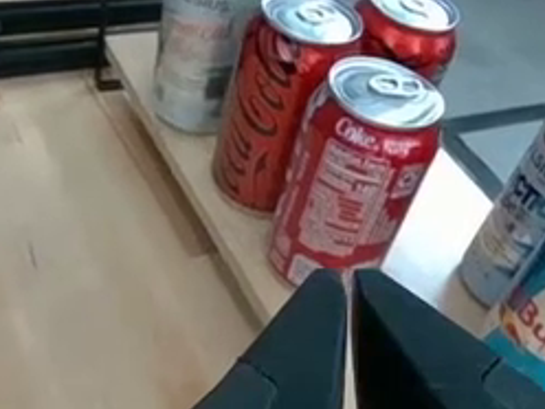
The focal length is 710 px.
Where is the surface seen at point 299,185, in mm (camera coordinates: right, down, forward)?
(14, -10, 353)

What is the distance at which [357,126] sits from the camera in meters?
0.318

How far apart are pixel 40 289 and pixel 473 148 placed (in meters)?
1.816

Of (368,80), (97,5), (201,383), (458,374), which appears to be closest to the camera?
(458,374)

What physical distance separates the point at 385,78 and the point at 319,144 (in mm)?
45

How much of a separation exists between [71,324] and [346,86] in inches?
8.00

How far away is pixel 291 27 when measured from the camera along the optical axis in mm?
353

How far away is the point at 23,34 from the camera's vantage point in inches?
22.09

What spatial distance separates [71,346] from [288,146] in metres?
0.160

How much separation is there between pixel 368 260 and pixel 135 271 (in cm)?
14.9

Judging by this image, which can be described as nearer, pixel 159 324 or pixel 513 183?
pixel 513 183

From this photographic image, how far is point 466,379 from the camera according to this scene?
0.231 ft

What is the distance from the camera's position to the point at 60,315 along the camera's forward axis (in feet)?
1.328

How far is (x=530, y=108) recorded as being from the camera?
2.300 metres

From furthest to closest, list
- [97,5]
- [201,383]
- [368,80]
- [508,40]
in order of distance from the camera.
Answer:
[508,40]
[97,5]
[201,383]
[368,80]

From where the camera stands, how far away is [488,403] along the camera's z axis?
66 millimetres

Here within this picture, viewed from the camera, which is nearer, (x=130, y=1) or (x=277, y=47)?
(x=277, y=47)

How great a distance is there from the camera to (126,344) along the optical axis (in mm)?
402

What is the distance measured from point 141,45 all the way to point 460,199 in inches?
10.07

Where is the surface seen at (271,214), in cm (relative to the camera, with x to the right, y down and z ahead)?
(0.0, 0.5, 42.3)

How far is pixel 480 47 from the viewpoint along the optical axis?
2.526m

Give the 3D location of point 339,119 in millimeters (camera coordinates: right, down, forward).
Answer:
(31, -38, 322)
